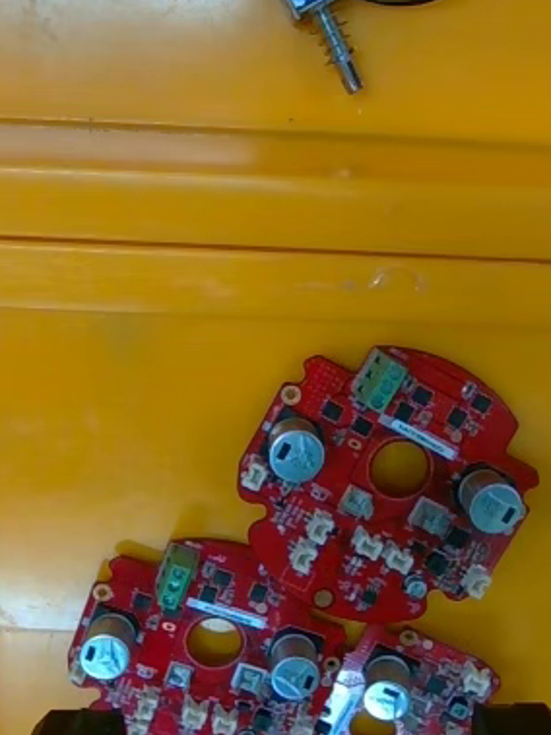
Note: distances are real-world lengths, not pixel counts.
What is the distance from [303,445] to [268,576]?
0.207ft

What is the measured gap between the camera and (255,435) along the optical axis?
0.775ft

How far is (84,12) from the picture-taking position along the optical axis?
0.675 ft

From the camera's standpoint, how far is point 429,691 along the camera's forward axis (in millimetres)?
266

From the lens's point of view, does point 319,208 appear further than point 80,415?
No

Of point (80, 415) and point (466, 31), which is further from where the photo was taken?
point (80, 415)

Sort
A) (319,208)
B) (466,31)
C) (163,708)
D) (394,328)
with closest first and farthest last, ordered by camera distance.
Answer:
1. (319,208)
2. (466,31)
3. (394,328)
4. (163,708)

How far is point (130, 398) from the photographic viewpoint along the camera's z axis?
242 millimetres

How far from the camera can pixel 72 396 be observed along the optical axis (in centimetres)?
24.3

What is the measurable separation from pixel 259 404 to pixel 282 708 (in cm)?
11.2

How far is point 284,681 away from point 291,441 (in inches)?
3.44

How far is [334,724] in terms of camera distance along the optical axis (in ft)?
0.881

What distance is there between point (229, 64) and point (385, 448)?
12.3 centimetres

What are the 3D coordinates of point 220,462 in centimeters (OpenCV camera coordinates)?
(-1.8, 3.1, 24.9)

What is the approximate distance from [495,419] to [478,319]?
8.3cm

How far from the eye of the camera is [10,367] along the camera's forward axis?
0.787 ft

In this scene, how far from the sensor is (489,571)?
248 mm

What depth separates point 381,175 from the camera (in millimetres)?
163

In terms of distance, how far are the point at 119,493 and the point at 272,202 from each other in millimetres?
133

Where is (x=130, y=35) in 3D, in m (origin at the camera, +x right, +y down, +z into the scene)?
(-0.039, -0.090, 0.208)

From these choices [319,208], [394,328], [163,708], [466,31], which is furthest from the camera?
[163,708]

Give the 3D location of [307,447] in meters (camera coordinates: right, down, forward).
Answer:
(0.009, 0.023, 0.219)

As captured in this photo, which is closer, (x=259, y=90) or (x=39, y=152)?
(x=39, y=152)
